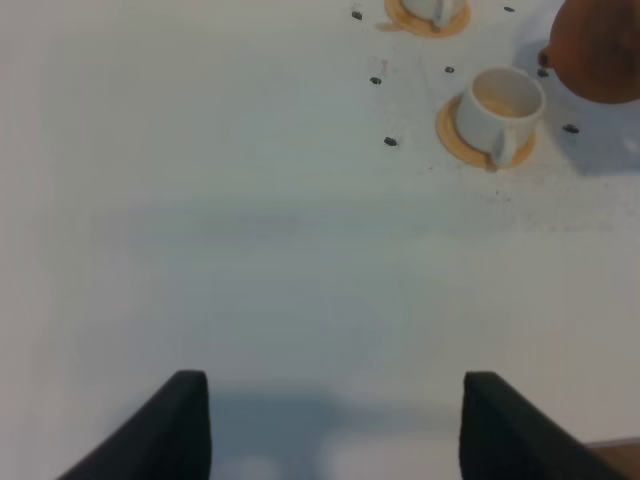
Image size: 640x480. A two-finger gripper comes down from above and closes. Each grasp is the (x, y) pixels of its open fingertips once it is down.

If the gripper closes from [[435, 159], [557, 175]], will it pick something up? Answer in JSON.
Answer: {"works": false, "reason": "slips"}

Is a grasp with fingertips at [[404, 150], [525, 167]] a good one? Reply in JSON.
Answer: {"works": false, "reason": "slips"}

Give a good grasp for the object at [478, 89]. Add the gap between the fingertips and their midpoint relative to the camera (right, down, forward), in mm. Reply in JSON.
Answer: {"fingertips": [[457, 91], [534, 162]], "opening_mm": 82, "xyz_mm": [123, -86, 444]}

